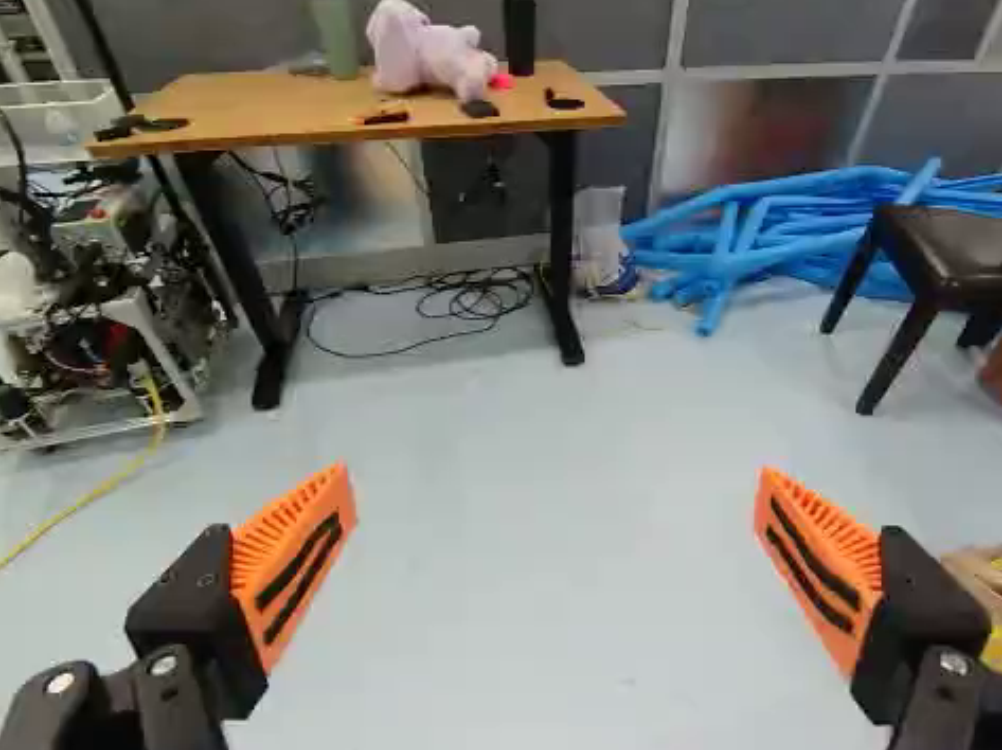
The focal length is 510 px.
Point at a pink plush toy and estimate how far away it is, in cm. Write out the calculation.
Position in the image: (418, 51)
Edges: (367, 35), (488, 81)
Apparent size = √((488 - 367)² + (81 - 35)²) = 129 px
True size ≈ 27.2 cm
Distance = focal length · true size / apparent size = 510 · 27.2 / 129 = 107.5 cm
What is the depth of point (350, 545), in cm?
109.0
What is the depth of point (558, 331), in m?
1.60
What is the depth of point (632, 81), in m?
1.60
